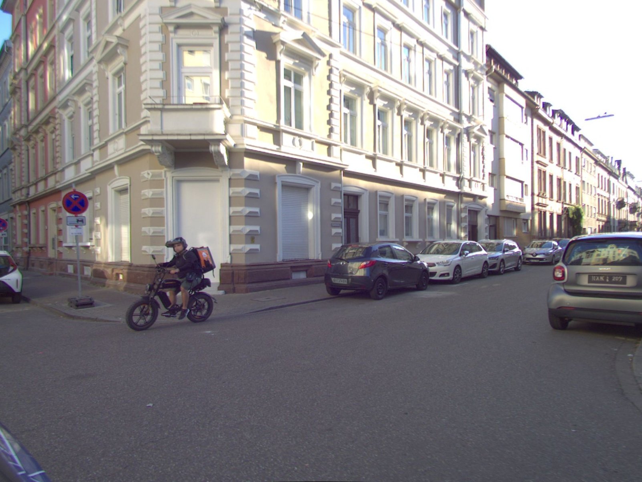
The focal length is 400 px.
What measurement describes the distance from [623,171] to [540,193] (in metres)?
59.3

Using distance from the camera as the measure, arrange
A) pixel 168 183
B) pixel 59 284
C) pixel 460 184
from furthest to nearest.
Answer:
pixel 460 184
pixel 59 284
pixel 168 183

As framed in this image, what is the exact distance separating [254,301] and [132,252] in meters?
4.97

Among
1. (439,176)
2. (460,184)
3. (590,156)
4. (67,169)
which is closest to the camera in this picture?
(67,169)

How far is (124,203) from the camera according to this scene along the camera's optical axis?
543 inches

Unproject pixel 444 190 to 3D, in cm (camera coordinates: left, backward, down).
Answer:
(-651, -2104, -259)

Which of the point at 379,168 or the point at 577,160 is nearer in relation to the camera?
the point at 379,168

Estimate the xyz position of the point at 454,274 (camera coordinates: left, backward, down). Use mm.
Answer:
(-4506, -13551, 1098)

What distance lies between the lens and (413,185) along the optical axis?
19.1 metres

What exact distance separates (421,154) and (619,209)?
67.4m

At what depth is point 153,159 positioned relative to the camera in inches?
459

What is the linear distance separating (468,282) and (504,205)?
14.8m

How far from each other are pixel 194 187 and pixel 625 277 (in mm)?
10398

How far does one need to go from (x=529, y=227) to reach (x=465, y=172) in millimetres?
13022

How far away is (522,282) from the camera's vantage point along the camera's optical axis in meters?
14.3

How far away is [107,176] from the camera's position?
14140 mm

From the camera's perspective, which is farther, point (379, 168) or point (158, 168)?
point (379, 168)

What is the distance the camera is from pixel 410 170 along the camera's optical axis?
18.8 metres

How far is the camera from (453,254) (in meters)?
14.3

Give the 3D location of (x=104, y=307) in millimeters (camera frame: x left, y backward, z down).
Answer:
(5446, -10058, 1611)

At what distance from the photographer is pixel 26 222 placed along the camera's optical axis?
24246 millimetres

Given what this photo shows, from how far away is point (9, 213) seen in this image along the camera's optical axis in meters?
28.3

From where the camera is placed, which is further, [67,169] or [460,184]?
[460,184]
